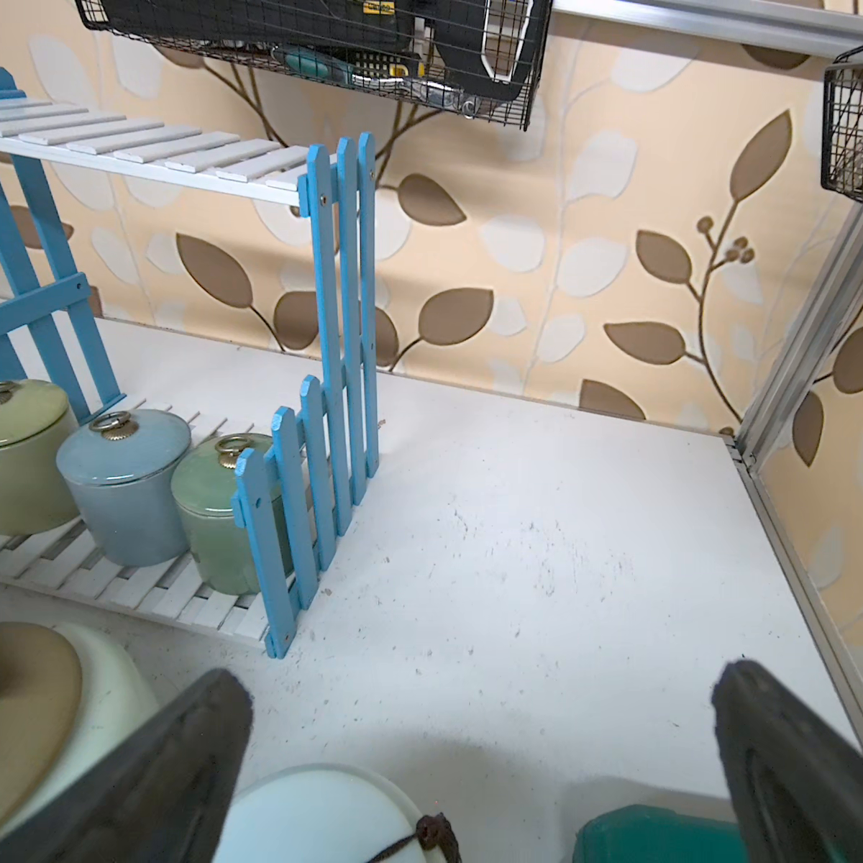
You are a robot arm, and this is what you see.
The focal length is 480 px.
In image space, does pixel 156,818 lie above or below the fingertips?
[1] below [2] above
[1] below
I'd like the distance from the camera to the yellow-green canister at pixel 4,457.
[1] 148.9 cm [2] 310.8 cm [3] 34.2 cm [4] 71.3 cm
[3] 34.2 cm
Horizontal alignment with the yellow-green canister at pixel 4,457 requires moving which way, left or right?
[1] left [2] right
[1] left
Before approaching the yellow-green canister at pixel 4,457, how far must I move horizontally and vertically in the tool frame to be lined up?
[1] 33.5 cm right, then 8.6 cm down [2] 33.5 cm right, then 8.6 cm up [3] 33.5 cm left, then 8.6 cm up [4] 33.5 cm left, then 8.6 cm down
[4] 33.5 cm left, then 8.6 cm down
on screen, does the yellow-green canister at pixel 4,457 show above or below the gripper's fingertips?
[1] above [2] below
[1] above
